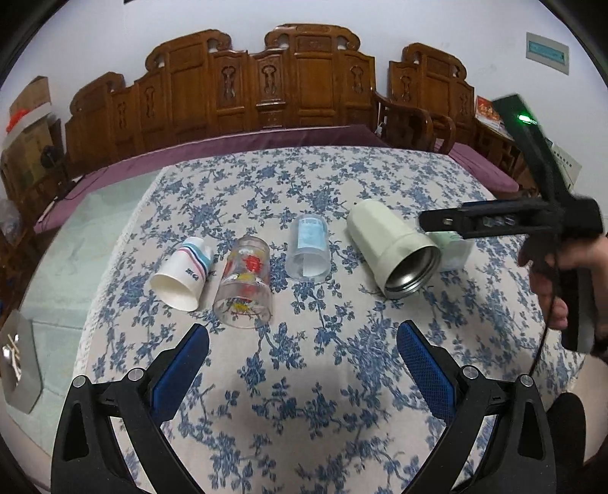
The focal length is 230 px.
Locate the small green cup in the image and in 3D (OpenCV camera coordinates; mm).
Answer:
(454, 249), at (233, -14, 308)

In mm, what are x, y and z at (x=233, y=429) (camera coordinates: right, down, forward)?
(-73, 177, 187)

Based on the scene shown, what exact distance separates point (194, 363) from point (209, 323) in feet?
0.64

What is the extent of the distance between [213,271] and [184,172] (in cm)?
39.6

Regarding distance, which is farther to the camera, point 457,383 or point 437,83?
point 437,83

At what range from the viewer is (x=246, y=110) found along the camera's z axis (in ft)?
3.50

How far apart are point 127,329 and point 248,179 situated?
0.41m

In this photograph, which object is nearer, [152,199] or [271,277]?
[271,277]

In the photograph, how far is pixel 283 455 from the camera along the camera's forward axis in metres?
0.17

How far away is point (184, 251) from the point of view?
0.910 feet

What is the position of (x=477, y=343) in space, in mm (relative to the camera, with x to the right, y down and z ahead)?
(241, 118, 243)

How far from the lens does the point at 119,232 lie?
400mm

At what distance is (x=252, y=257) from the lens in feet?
0.90

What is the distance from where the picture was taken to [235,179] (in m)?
0.52

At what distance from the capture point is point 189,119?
1.04 m

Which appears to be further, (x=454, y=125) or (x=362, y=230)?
(x=454, y=125)

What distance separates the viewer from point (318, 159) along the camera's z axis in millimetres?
583

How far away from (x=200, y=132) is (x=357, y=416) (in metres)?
1.41
